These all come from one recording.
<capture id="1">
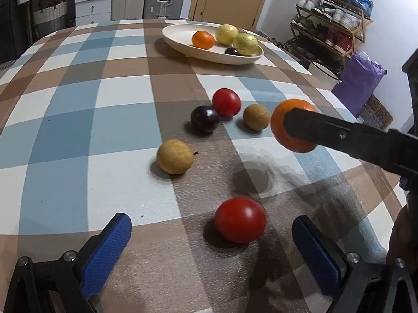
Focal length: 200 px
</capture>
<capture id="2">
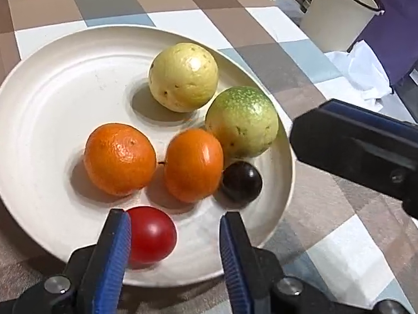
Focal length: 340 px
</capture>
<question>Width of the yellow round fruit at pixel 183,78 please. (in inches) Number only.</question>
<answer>1.9</answer>
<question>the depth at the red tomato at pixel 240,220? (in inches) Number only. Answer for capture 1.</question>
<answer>4.3</answer>
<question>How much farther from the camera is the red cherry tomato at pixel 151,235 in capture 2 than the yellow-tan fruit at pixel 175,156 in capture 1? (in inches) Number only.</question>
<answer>1.1</answer>
